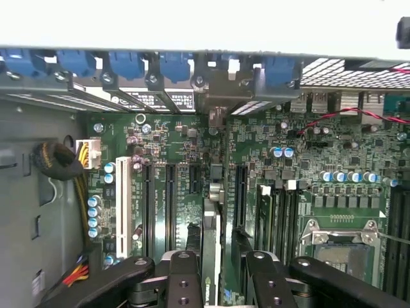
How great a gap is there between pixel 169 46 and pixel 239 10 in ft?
0.07

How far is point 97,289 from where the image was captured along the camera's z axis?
7.9 centimetres

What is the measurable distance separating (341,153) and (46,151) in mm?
233

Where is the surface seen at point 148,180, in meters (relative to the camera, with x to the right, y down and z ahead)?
(-0.049, 0.020, 0.218)

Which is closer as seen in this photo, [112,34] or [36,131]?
[112,34]

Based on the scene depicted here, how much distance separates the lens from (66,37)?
0.07 meters

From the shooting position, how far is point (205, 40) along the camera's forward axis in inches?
2.74

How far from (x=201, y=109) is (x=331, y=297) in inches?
5.64

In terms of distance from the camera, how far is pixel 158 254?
0.23 meters

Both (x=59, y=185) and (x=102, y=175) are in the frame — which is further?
(x=102, y=175)

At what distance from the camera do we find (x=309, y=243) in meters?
0.23

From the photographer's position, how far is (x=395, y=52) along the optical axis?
0.237 ft

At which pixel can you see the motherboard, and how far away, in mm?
(172, 154), 222 mm

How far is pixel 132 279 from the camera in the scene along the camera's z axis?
0.09 m

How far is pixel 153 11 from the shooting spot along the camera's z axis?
0.225 feet

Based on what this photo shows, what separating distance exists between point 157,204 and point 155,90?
0.438ft

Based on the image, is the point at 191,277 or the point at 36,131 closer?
the point at 191,277

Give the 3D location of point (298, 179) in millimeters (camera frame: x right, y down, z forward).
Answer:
(85, 20, 226)
